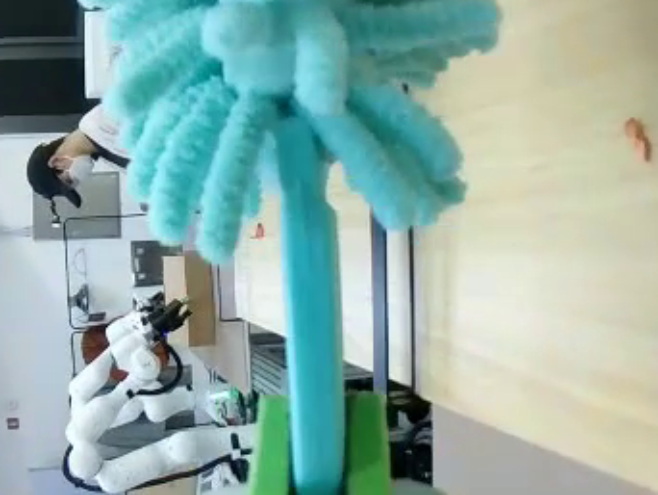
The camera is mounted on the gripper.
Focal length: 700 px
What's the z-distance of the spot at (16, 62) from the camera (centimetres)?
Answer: Around 556.2 centimetres
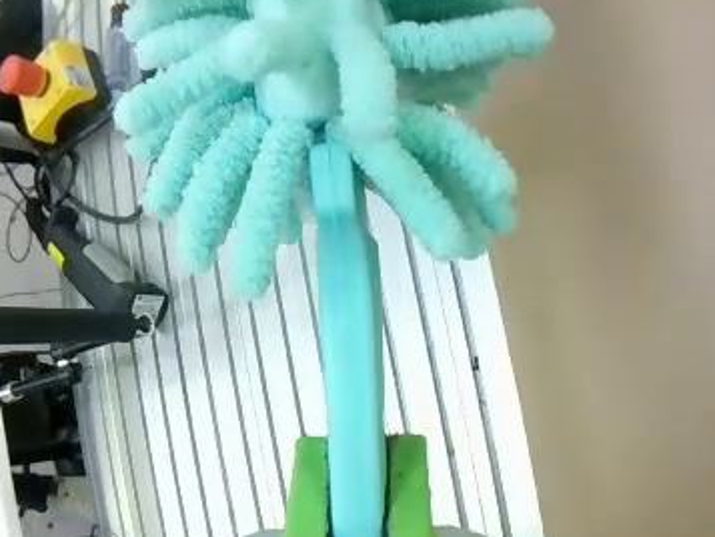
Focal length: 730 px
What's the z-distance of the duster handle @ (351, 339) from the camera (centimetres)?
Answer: Around 11.5 centimetres
